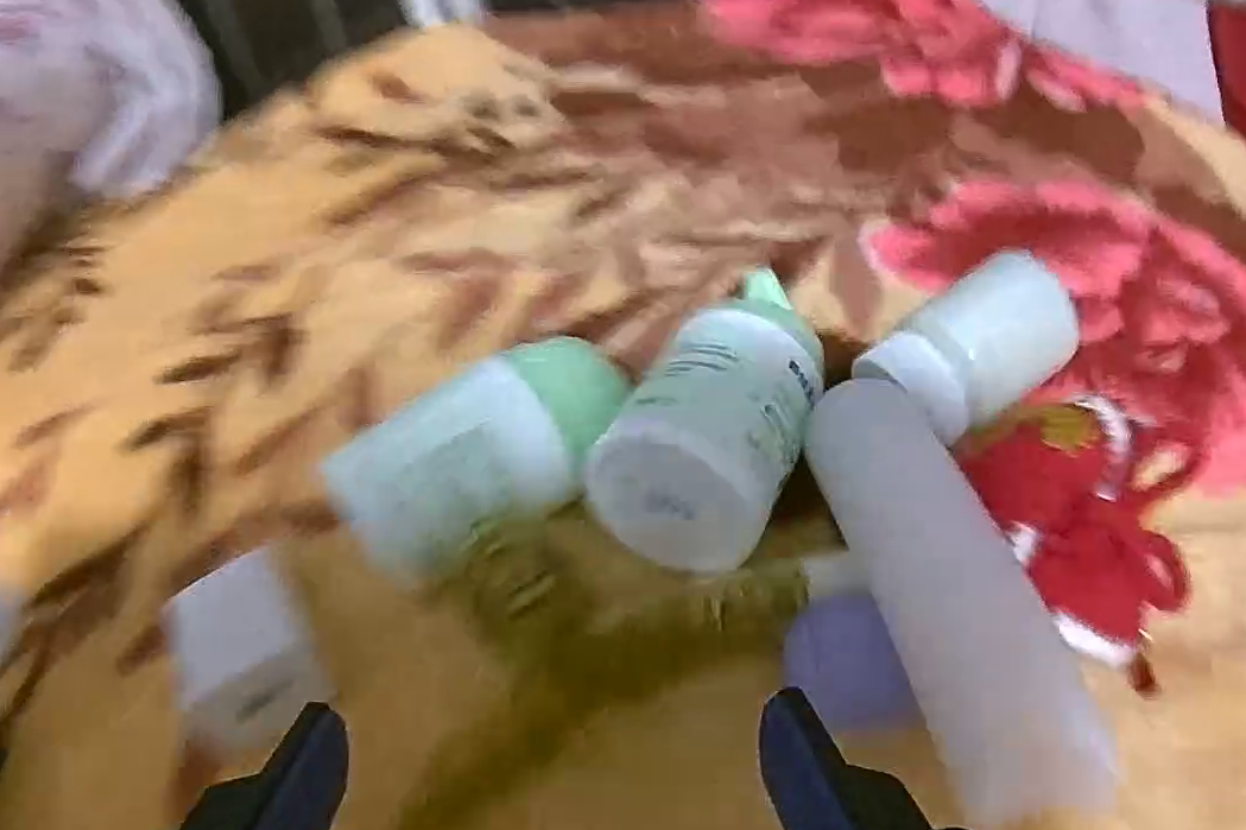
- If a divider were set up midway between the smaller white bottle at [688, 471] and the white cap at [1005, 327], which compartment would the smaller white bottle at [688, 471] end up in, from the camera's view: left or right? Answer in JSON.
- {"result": "left"}
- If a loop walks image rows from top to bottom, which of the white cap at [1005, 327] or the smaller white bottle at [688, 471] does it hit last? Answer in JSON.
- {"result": "the smaller white bottle"}
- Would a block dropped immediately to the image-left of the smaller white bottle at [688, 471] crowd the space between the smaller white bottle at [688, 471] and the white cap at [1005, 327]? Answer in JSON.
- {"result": "no"}
